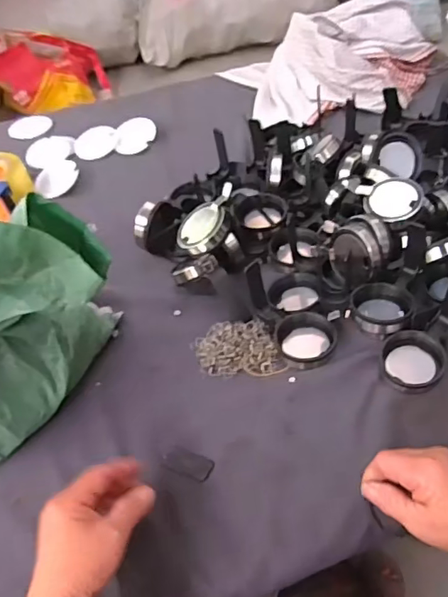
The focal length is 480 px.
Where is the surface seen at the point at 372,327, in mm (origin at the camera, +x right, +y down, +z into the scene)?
(173, 39, 529)

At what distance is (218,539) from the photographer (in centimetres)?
41.5

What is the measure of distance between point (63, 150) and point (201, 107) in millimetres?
257

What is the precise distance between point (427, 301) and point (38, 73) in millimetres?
2027

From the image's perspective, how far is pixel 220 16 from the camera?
227.0cm

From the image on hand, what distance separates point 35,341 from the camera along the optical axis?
0.547 m

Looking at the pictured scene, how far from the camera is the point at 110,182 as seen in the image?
0.873 meters

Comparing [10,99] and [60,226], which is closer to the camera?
[60,226]

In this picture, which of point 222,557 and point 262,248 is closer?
point 222,557

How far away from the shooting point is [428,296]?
561 millimetres

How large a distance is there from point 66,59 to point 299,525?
87.73 inches

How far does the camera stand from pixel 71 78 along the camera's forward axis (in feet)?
7.103

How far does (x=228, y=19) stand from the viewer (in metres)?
2.257

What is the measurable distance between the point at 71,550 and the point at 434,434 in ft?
1.084

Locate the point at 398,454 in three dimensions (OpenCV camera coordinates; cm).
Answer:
(13.9, 12.6, 34.2)

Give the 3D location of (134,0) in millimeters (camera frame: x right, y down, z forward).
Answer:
(-311, -1153, 2365)

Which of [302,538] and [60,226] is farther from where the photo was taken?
[60,226]

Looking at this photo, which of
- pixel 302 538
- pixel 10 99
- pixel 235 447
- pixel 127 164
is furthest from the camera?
pixel 10 99

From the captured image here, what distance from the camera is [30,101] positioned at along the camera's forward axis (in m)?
2.209

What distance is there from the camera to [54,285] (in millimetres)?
471

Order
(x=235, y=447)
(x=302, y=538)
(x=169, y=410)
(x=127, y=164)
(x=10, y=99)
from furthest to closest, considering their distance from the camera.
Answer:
(x=10, y=99) > (x=127, y=164) > (x=169, y=410) > (x=235, y=447) > (x=302, y=538)

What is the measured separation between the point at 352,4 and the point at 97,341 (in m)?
0.795

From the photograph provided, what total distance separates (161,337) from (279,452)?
0.730 ft
